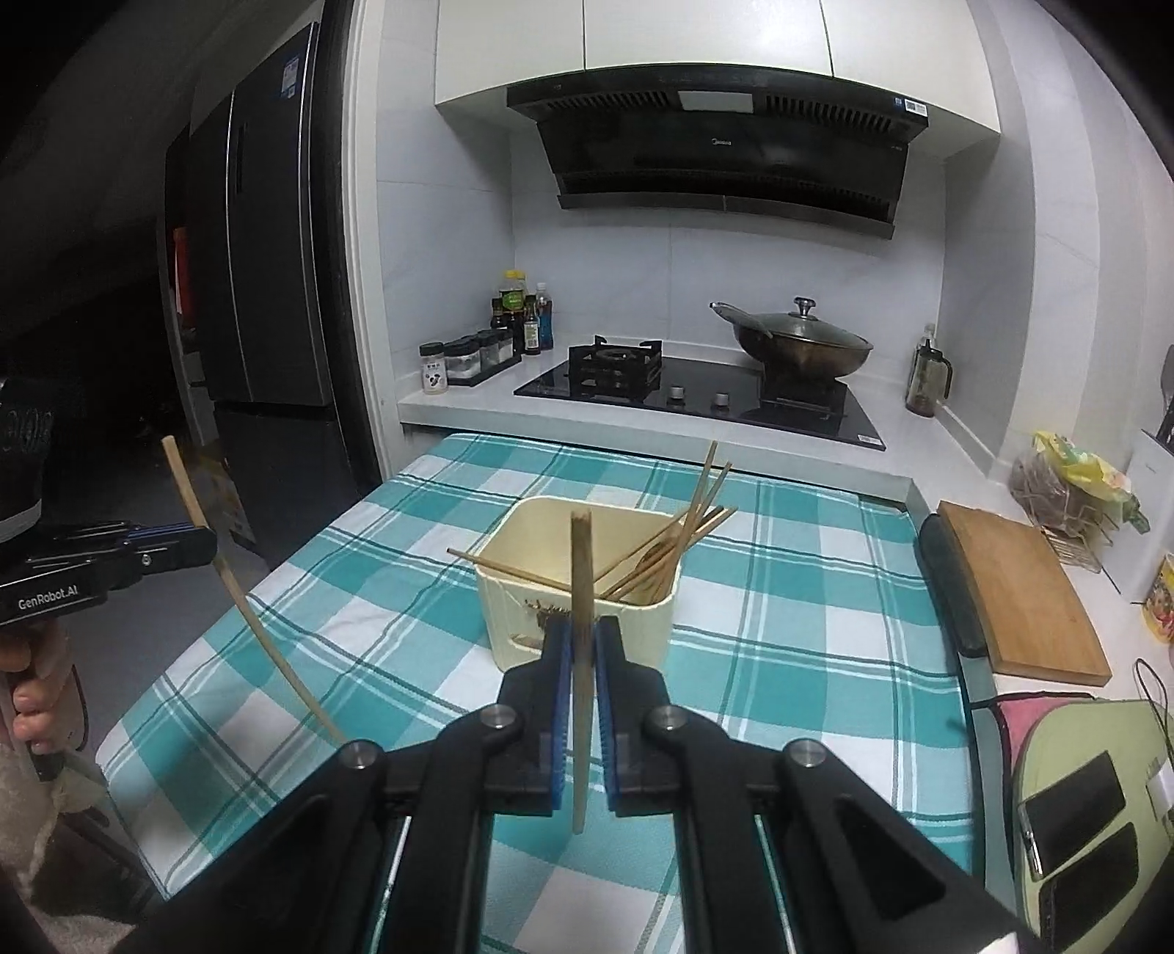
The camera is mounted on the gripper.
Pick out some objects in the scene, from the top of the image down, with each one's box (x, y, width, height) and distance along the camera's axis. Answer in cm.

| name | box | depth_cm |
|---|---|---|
| dark gray refrigerator | [186, 23, 193, 542] | 92.1 |
| spice jar | [496, 327, 18, 37] | 111.0 |
| spice jar | [476, 330, 21, 43] | 103.4 |
| black gas stove | [515, 336, 370, 115] | 97.6 |
| spice jar | [444, 337, 37, 45] | 96.6 |
| spice jar | [419, 341, 29, 53] | 93.0 |
| cream plastic container | [475, 496, 205, 175] | 44.9 |

